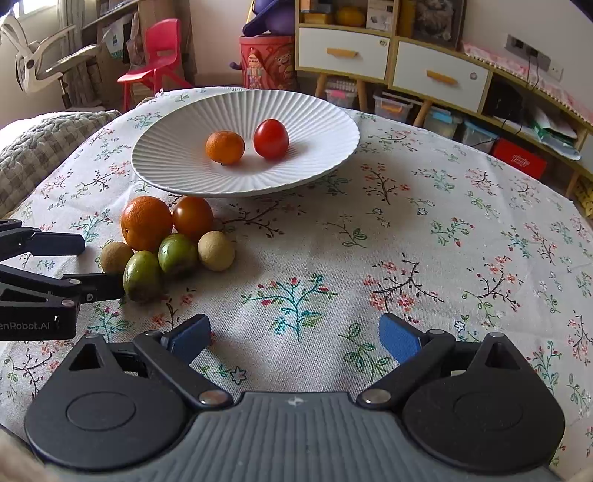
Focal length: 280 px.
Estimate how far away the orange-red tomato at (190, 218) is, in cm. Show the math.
True size ~ 2.9 cm
Opposite edges: (176, 230), (209, 204)
Apparent size = sqrt((209 - 176)**2 + (230 - 204)**2) = 42 px
Distance = focal length * true size / apparent size = 280 * 2.9 / 42 = 19.3 cm
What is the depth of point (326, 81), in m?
1.008
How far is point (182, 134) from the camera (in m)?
0.254
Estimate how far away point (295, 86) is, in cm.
112.1
